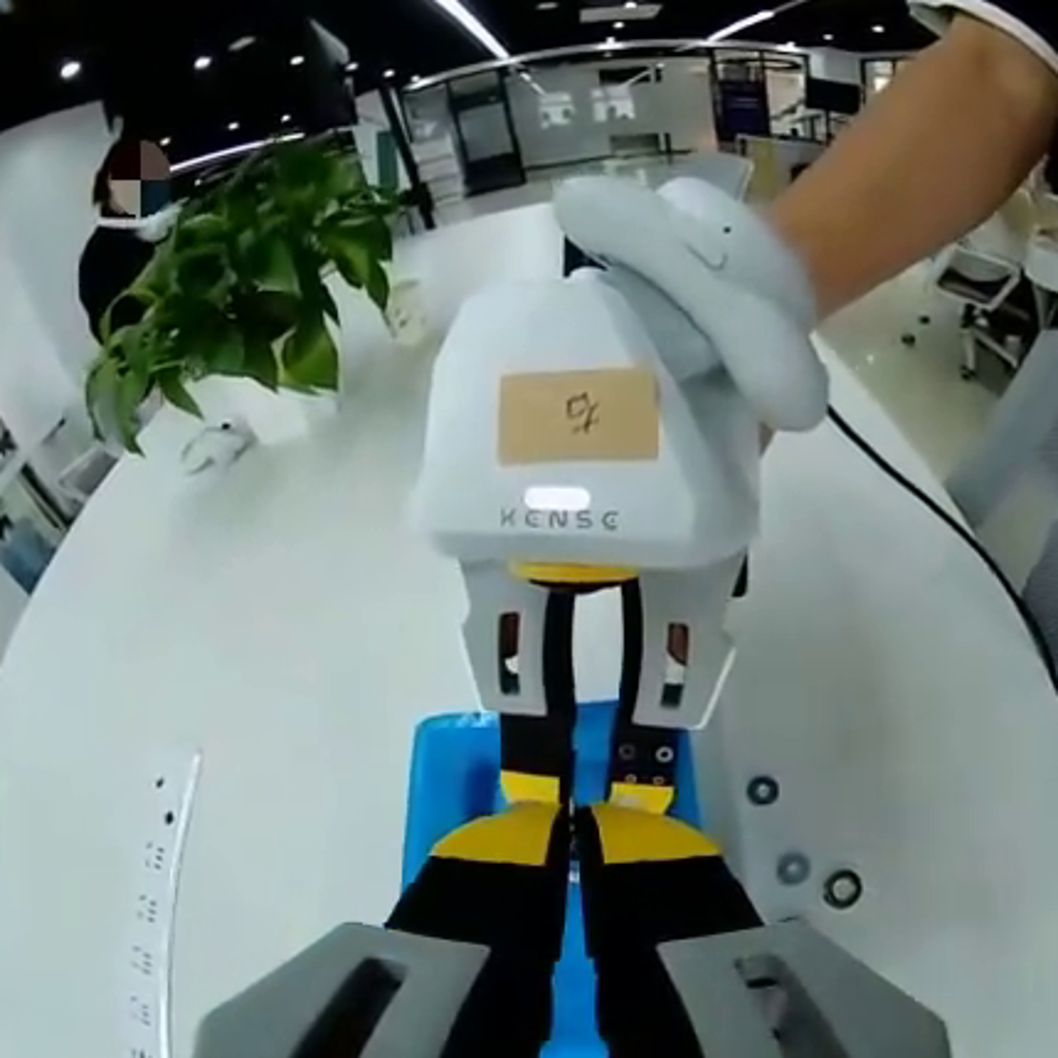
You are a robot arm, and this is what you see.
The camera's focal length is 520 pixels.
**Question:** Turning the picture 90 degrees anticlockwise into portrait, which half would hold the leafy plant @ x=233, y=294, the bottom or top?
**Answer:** bottom

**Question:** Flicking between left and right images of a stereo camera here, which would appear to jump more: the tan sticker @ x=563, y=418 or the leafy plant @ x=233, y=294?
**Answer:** the tan sticker

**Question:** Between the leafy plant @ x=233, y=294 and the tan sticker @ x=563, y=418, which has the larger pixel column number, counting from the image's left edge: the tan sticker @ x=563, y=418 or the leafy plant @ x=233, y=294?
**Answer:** the tan sticker

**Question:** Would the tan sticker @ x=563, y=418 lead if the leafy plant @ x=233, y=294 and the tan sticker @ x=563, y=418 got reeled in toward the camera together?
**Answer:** yes

